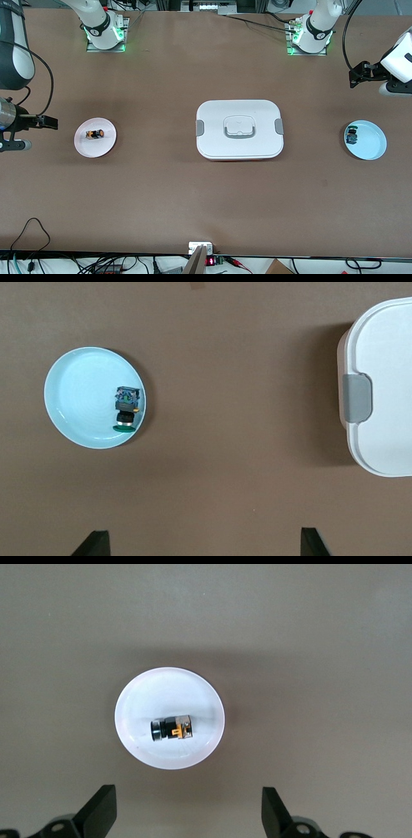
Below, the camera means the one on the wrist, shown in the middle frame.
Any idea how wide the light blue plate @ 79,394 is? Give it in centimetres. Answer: about 18.7 centimetres
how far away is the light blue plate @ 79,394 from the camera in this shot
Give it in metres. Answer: about 0.592 metres
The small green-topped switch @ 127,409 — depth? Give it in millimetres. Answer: about 564 millimetres
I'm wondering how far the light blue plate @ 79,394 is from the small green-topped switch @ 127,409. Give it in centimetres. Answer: about 10.5 centimetres
